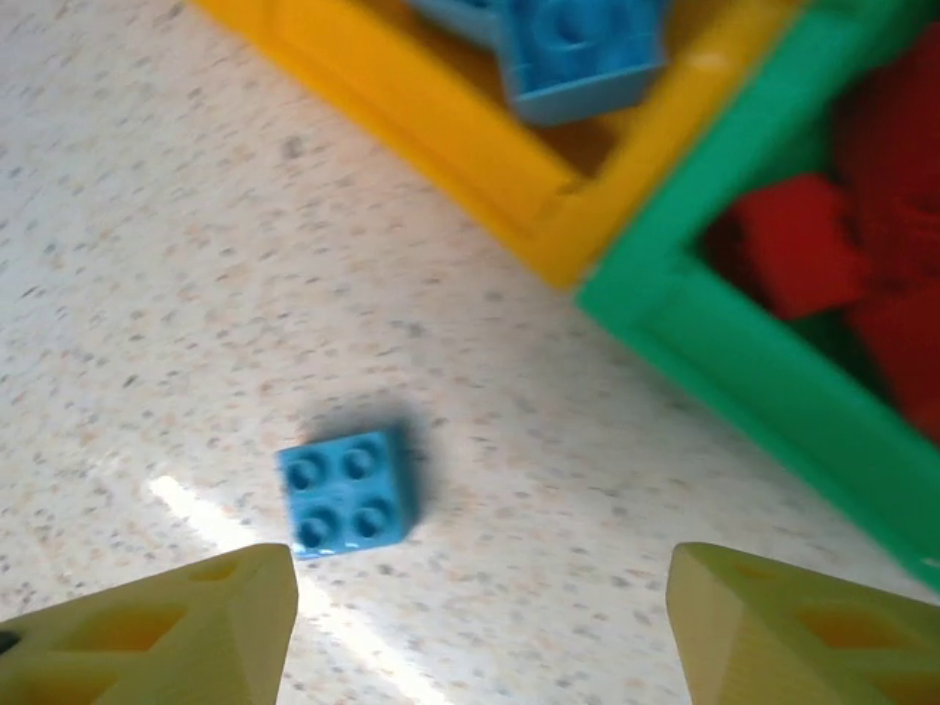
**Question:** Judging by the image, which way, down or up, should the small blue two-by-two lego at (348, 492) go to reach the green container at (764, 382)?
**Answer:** Up

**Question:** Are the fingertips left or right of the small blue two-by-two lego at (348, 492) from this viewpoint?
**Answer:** Right

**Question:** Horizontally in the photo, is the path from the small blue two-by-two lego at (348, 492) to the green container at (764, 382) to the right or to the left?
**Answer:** Right

